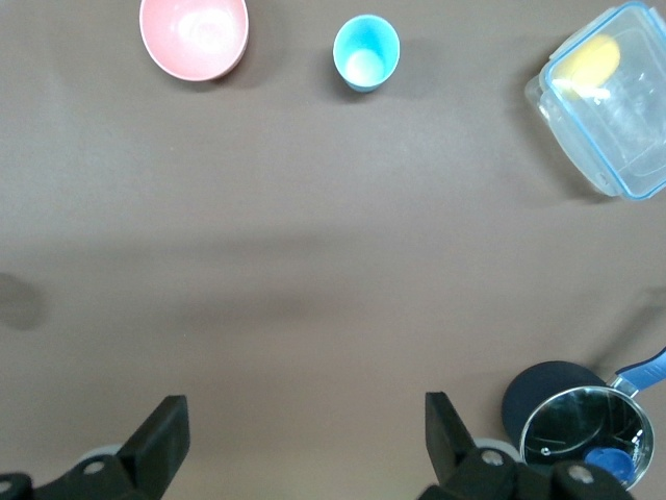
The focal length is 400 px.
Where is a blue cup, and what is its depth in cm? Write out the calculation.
Pixel: (366, 47)
Opposite edges: (339, 72), (394, 29)
Size in pixels = √((394 − 339)² + (72 − 29)²) = 70 px
Actual size ≈ 8.4 cm
Distance from the camera = focal length × actual size / size in pixels = 400 × 8.4 / 70 = 48.0 cm
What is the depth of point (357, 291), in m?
0.590
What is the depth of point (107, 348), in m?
0.626
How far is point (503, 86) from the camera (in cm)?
53.2
